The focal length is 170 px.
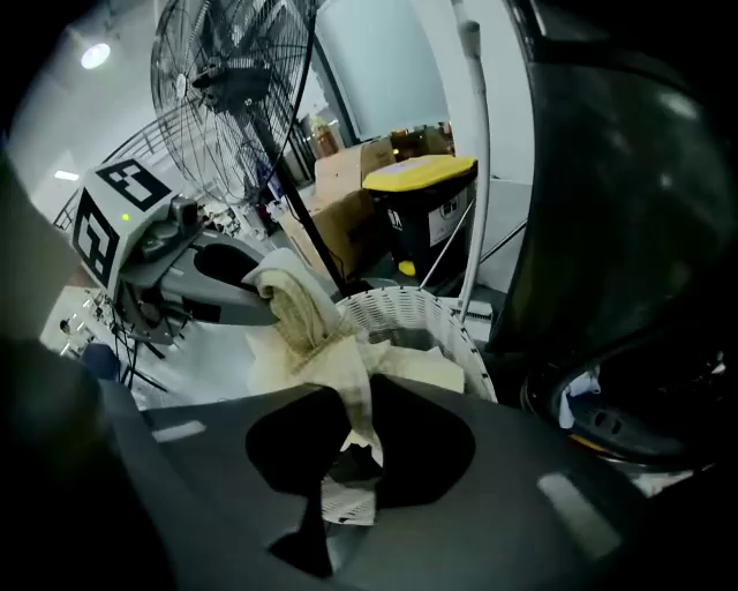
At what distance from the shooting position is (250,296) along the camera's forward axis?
11.8cm

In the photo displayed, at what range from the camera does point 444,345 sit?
0.378 meters

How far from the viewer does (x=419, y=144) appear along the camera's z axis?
1086mm

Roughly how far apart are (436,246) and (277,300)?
706 millimetres

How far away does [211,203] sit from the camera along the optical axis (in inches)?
128.90

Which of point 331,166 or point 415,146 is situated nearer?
point 331,166

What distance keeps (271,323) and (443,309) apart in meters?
0.293

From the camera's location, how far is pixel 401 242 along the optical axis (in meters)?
0.818

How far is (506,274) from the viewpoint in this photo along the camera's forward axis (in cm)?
60.7

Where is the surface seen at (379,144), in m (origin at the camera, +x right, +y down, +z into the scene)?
(0.084, -0.844, 0.837)

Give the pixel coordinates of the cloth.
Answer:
(309, 318)

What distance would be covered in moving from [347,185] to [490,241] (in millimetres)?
788

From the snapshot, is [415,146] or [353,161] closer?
[353,161]

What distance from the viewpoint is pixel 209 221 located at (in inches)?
135.38

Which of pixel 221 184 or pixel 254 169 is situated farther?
pixel 221 184

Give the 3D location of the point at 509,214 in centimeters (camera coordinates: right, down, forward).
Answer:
(48.7, -26.0, 46.6)

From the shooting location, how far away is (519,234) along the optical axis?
0.461 meters

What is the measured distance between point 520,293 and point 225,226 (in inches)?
218.25
